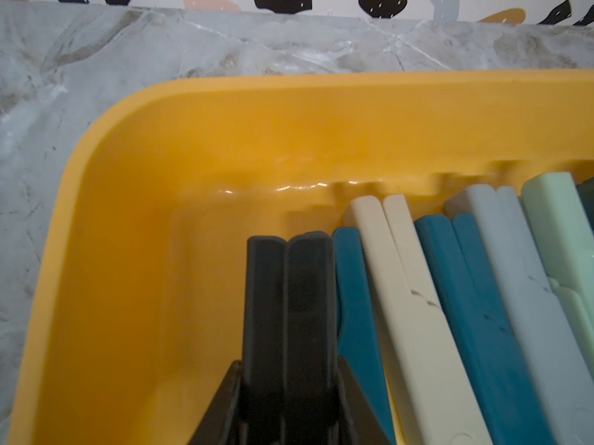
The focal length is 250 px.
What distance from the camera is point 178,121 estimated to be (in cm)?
11.5

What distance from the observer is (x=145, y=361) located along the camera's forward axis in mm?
121

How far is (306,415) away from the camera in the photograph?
6.4 cm

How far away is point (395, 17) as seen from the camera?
0.859 ft

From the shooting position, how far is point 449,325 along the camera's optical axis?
13.2 centimetres

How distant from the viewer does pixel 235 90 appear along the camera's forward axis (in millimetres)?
108

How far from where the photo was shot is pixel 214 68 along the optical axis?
0.201 m

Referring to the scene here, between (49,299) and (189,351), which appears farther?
(189,351)

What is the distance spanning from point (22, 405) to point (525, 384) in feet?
0.681

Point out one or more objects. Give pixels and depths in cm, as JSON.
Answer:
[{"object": "storage box", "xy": [276, 127], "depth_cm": 12.7}]

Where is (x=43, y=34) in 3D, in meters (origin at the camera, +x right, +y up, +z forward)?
(-0.203, 0.141, 0.192)

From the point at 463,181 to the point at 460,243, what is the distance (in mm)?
60

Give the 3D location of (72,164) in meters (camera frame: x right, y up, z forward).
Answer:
(-0.092, 0.022, 0.097)

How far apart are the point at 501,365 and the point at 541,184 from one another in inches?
3.92

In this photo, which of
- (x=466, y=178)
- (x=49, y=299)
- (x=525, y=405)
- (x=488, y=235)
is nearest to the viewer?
(x=49, y=299)

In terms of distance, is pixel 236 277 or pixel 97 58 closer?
pixel 236 277

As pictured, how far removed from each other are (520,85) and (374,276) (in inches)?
4.39

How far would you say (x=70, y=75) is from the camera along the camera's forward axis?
18.3cm
